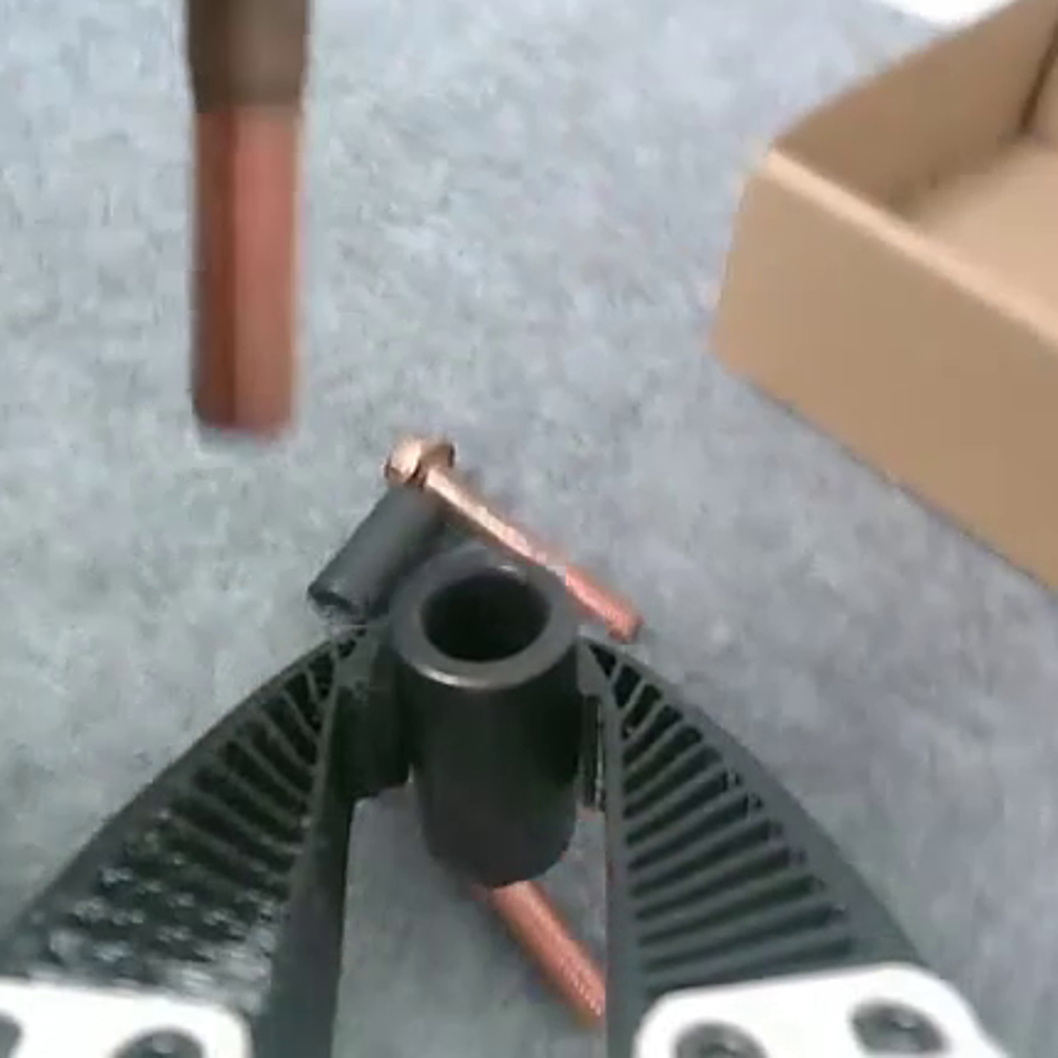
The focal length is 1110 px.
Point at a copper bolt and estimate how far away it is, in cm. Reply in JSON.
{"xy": [419, 461], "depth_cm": 27.4}
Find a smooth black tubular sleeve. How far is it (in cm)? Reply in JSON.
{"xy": [392, 540], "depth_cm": 26.0}
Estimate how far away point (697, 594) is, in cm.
27.4
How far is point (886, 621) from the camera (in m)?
0.273
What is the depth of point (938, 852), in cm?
23.6
